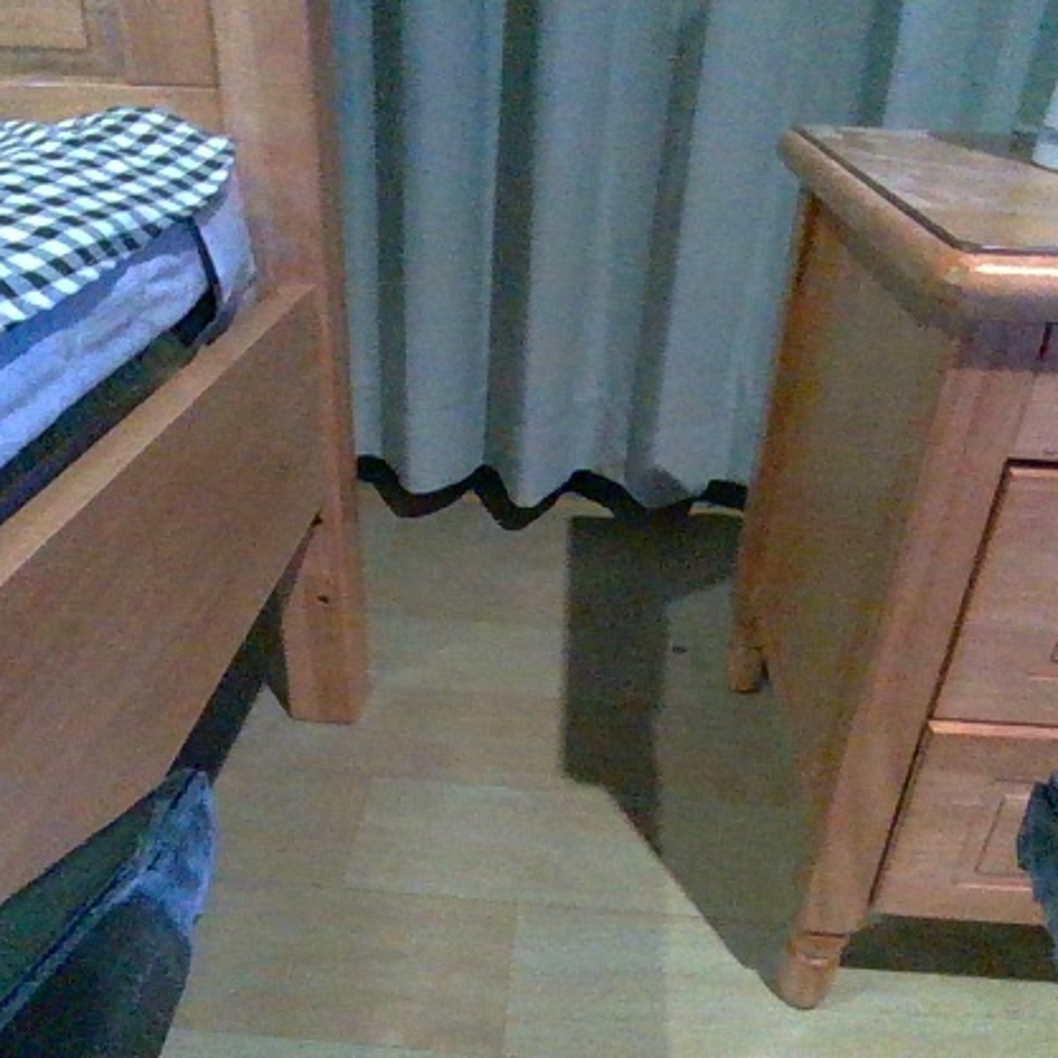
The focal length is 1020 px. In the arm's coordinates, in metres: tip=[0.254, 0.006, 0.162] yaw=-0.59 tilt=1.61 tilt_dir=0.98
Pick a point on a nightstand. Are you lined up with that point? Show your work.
Nightstand: pixel (907, 465)
Where the gripper would land if lowered vertically: below the image
Offset right in the image ≈ 0.175 m
Offset up in the image ≈ 0.368 m
Image right, in the arm's axes = (cos(yaw), sin(yaw)) = (cos(-0.59), sin(-0.59)) = (0.831, -0.556)
Image up, in the arm's axes = (-sin(yaw), cos(yaw)) = (0.556, 0.831)
Move = offset right × image right + offset up × image up = 0.175 × (0.831, -0.556) + 0.368 × (0.556, 0.831) = (0.350, 0.209) m
Target = tip + move = (0.254, 0.006) + (0.350, 0.209) = (0.604, 0.215) m
Length of the move = √(0.350² + 0.209²) = 0.408 m
Lined up (within 0.02 m)? 0.408 ≥ 0.02, so no
